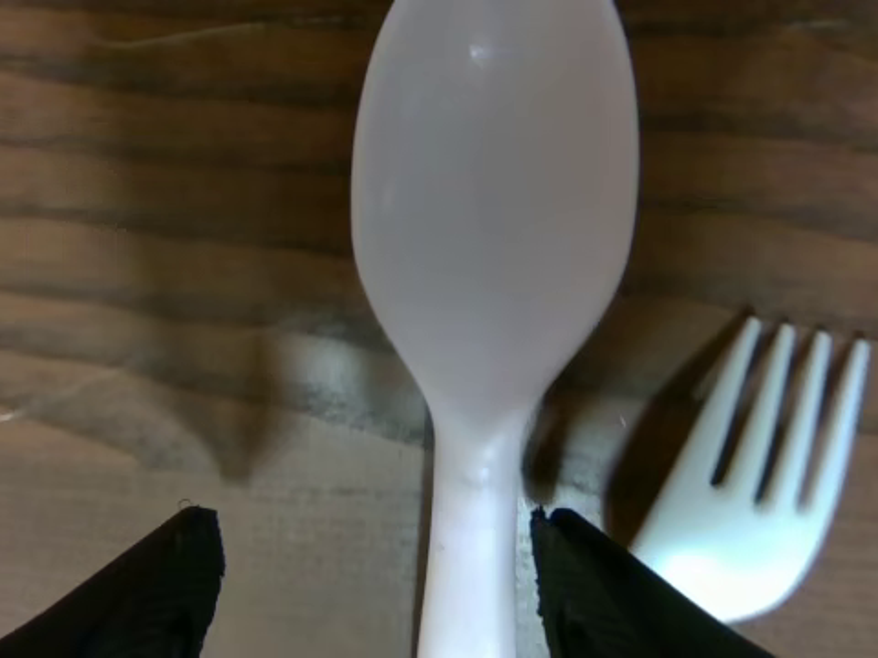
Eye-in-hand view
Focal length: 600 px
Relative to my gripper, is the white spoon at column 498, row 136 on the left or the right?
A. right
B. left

A

